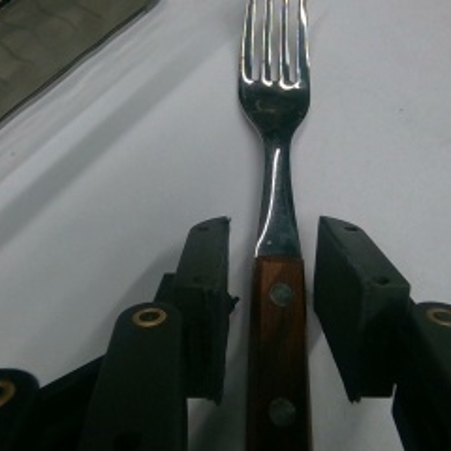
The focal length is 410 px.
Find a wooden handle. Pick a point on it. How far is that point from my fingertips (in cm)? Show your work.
Where the fingertips would meet: pixel (271, 252), depth ≈ 11.4 cm
Wooden handle: pixel (279, 410), depth ≈ 8.0 cm
Forward = object depth - fingertip depth = 8.0 - 11.4 = -3.4 cm
Right of the fingertips ≈ -0.1 cm
Down from the fingertips ≈ 2.9 cm
Total distance = √(forward² + right² + down²) = √((-3.4)² + (-0.1)² + 2.9²) = 4.5 cm
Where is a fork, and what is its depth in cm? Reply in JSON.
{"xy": [273, 79], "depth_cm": 14.0}
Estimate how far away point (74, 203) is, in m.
0.121
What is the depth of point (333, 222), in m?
0.095
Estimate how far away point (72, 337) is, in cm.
10.6
